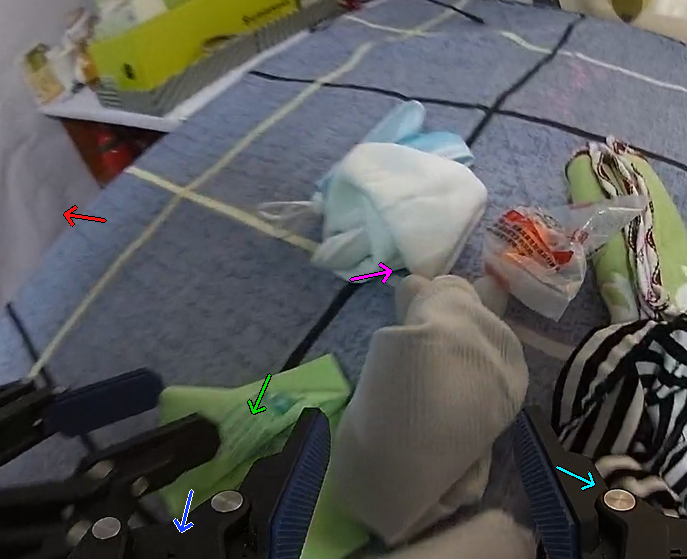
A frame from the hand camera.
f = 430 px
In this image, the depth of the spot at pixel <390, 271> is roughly 18.7 cm.
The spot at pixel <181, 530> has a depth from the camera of 6.8 cm.
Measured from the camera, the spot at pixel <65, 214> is 95.0 cm away.
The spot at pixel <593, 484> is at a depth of 7.1 cm.
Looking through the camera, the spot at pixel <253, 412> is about 15.4 cm away.
